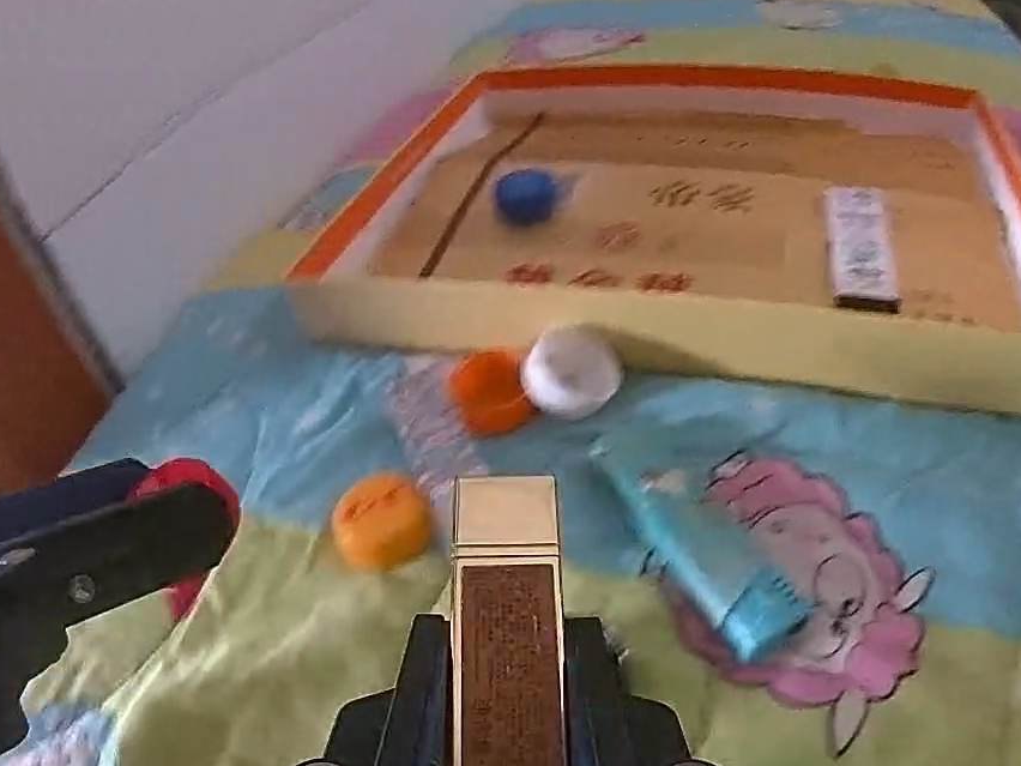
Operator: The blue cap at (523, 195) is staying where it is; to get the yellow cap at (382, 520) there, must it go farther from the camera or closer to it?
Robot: farther
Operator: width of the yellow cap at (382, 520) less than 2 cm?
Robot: No.
